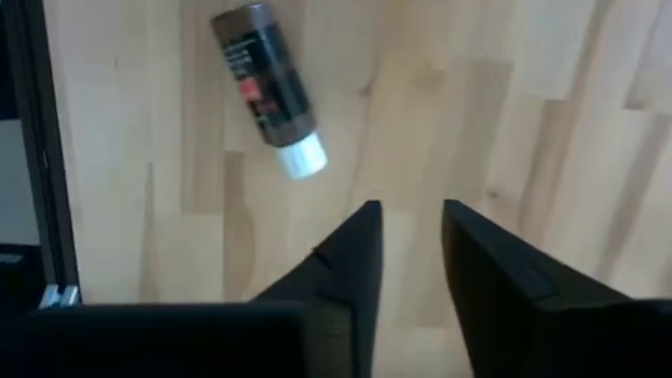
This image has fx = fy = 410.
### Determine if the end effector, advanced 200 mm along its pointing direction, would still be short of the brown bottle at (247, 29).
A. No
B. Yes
A.

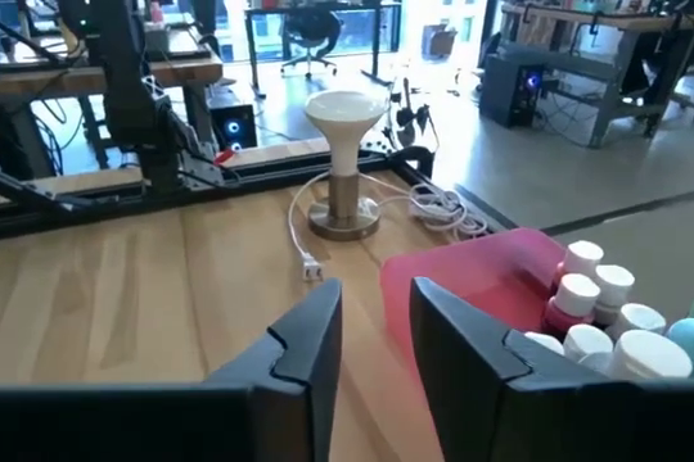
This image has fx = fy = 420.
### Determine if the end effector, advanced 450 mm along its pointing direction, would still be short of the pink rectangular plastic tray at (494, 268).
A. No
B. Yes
A.

